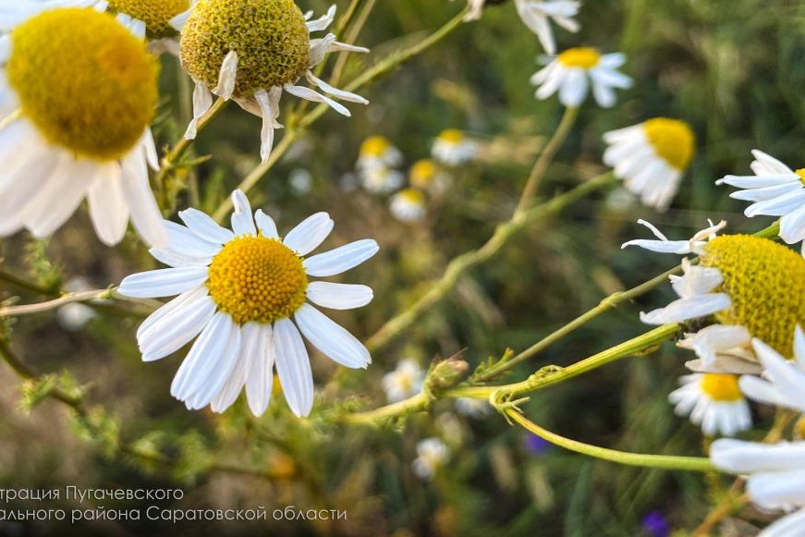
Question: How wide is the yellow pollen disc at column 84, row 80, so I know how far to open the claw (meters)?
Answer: 0.014m

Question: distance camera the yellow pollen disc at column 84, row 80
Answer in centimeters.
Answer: 8.1cm

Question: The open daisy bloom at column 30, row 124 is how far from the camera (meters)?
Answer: 0.082m

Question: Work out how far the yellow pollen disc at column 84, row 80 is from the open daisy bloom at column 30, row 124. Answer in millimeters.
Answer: 6mm

